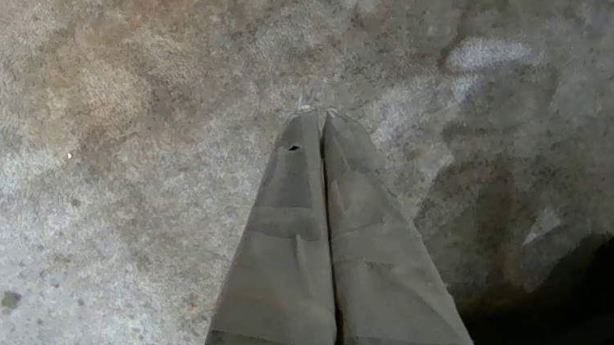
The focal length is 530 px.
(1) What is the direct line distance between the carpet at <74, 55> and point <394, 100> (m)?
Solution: about 0.280 metres
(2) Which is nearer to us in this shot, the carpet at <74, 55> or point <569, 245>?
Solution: the carpet at <74, 55>
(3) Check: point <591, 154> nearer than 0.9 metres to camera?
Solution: yep
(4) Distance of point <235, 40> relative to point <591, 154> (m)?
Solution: about 0.331 metres
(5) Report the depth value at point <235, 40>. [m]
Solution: about 0.442 metres
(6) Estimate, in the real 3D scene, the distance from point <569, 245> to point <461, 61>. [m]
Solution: about 0.208 metres
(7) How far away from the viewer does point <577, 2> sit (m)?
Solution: about 0.444 metres
